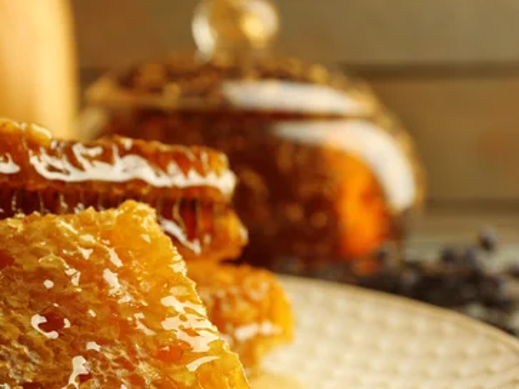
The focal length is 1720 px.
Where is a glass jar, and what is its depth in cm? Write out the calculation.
Position in the image: (275, 136)
Edges: (137, 65), (403, 228)
Span in the image = √((403 - 137)² + (228 - 65)²) = 312 px
Real span ≈ 10.1 cm
Depth = focal length · real span / span in the image = 1720 · 10.1 / 312 = 55.7 cm
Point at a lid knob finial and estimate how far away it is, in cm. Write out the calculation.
Position in the image: (235, 22)
Edges: (193, 27), (278, 17)
Span in the image = √((278 - 193)² + (27 - 17)²) = 86 px
Real span ≈ 2.8 cm
Depth = focal length · real span / span in the image = 1720 · 2.8 / 86 = 56.0 cm
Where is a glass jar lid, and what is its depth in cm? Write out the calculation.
Position in the image: (235, 70)
Edges: (103, 76), (372, 93)
Span in the image = √((372 - 103)² + (93 - 76)²) = 270 px
Real span ≈ 8.8 cm
Depth = focal length · real span / span in the image = 1720 · 8.8 / 270 = 56.1 cm
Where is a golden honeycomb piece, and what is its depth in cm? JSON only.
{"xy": [55, 182], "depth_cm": 39.7}
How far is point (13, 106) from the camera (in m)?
0.585
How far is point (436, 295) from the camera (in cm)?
50.4
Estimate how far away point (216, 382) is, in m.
0.356
